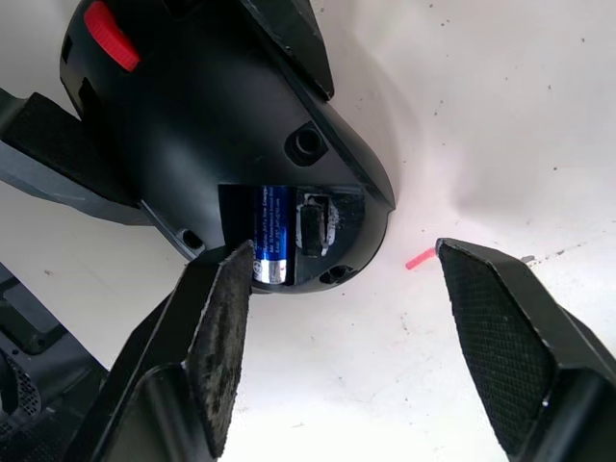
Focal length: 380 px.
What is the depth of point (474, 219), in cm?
12.2
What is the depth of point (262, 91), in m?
0.09
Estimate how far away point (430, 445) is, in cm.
16.0
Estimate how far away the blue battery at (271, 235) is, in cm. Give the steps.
Physical size ≈ 1.0 cm
Opposite edges: (254, 235), (289, 235)
Apparent size = 289 − 254 = 35 px
Depth = focal length × physical size / apparent size = 380 × 1.0 / 35 = 10.9 cm
